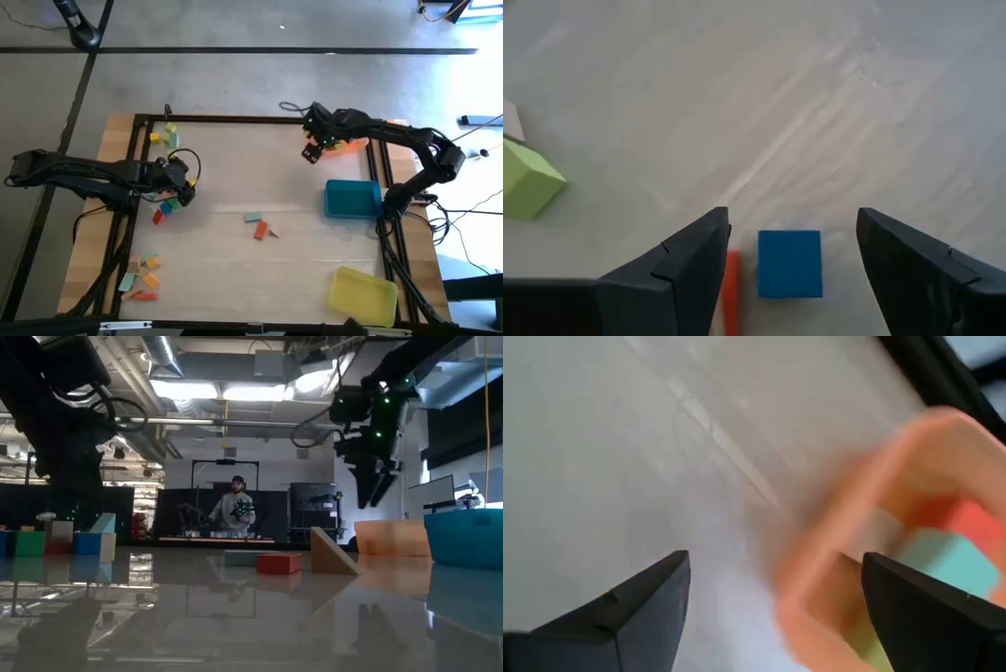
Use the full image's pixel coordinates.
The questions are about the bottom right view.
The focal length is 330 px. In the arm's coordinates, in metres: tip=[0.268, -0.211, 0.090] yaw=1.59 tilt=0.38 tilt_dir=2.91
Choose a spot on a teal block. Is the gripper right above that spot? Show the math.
Teal block: at (948, 561)
Where the gripper would land: (744, 544)
Offset right in the picture ≈ 0.108 m
Offset up in the picture ≈ -0.007 m
Picture right, in the arm's axes = (cos(yaw), sin(yaw)) = (cos(1.59), sin(1.59)) = (-0.019, 1.000)
Picture up, in the arm's axes = (-sin(yaw), cos(yaw)) = (-1.000, -0.019)
Move = offset right × picture right + offset up × picture up = 0.108 × (-0.019, 1.000) + (-0.007) × (-1.000, -0.019) = (0.005, 0.108) m
Goal = tip + move = (0.268, -0.211) + (0.005, 0.108) = (0.273, -0.103) m
Length of the move = √(0.005² + 0.108²) = 0.108 m
Lined up (within 0.02 m)? 0.108 ≥ 0.02, so no
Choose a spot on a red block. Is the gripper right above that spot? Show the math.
Red block: at (968, 520)
Where the gripper would land: (744, 544)
Offset right in the picture ≈ 0.125 m
Offset up in the picture ≈ 0.016 m
Picture right, in the arm's axes = (cos(yaw), sin(yaw)) = (cos(1.59), sin(1.59)) = (-0.019, 1.000)
Picture up, in the arm's axes = (-sin(yaw), cos(yaw)) = (-1.000, -0.019)
Move = offset right × picture right + offset up × picture up = 0.125 × (-0.019, 1.000) + 0.016 × (-1.000, -0.019) = (-0.018, 0.125) m
Goal = tip + move = (0.268, -0.211) + (-0.018, 0.125) = (0.250, -0.086) m
Length of the move = √((-0.018)² + 0.125²) = 0.126 m
Lined up (within 0.02 m)? 0.126 ≥ 0.02, so no
